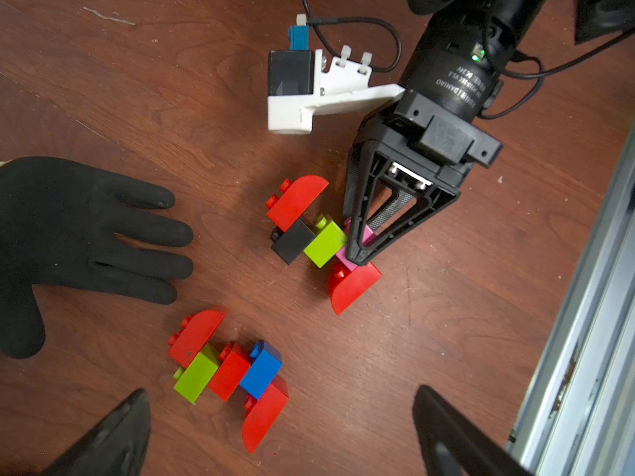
tool tip to the small pink studded plastic brick at column 341, row 255, distance please
(A) 0.094 metres
(B) 0.046 metres
(C) 0.134 metres
(D) 0.066 metres
C
